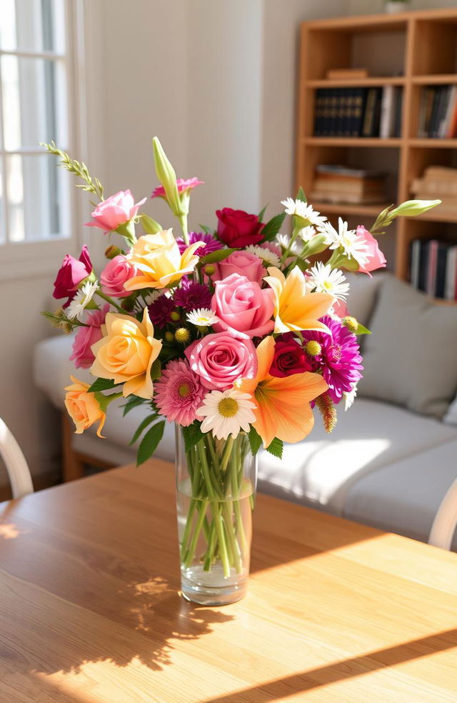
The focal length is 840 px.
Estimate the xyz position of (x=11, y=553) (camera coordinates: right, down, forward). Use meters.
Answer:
(-0.34, 0.32, 1.32)

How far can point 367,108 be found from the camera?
3789mm

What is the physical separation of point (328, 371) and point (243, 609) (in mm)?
378

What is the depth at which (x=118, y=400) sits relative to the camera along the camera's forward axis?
10.1 ft

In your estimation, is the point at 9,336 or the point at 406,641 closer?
the point at 406,641

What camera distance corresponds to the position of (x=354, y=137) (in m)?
3.83

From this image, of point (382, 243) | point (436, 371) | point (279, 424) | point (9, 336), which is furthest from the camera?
point (382, 243)

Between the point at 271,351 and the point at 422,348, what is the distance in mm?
2014

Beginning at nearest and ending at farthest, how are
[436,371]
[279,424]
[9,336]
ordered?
[279,424], [436,371], [9,336]

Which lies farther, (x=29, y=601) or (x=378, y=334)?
(x=378, y=334)

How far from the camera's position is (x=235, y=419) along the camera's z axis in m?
0.98

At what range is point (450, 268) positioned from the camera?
3.61 meters

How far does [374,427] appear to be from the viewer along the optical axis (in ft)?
9.11

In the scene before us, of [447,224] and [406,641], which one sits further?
[447,224]

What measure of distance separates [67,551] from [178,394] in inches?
18.2

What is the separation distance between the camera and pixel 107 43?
3498 millimetres

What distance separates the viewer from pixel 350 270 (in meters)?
1.11

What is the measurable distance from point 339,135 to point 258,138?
0.39 m

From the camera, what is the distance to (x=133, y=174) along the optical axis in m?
3.72

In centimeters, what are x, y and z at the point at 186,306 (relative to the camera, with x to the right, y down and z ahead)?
(-5, -6, 104)

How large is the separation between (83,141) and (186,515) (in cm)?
262

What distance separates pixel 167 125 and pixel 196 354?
3051 mm

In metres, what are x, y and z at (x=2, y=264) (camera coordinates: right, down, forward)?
(-0.88, -0.34, 3.29)
